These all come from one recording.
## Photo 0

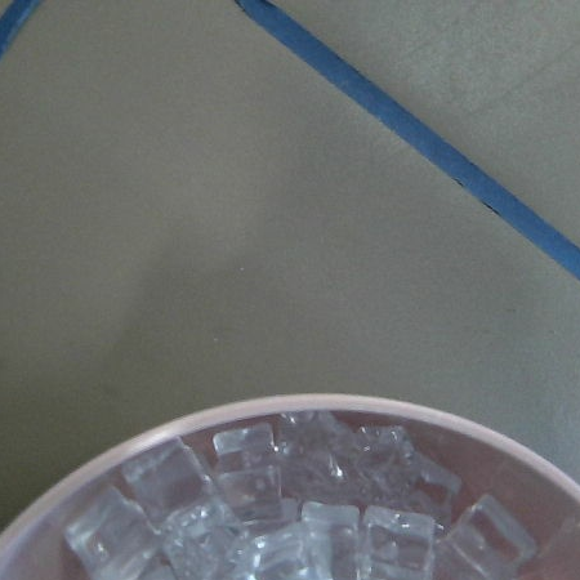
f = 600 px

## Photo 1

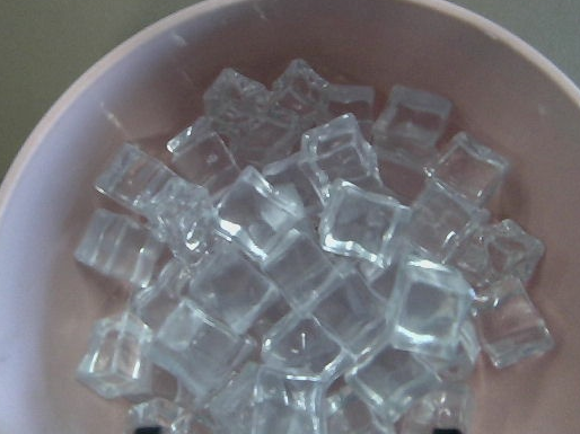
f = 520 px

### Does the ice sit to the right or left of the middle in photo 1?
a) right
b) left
a

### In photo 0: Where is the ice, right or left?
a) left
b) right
a

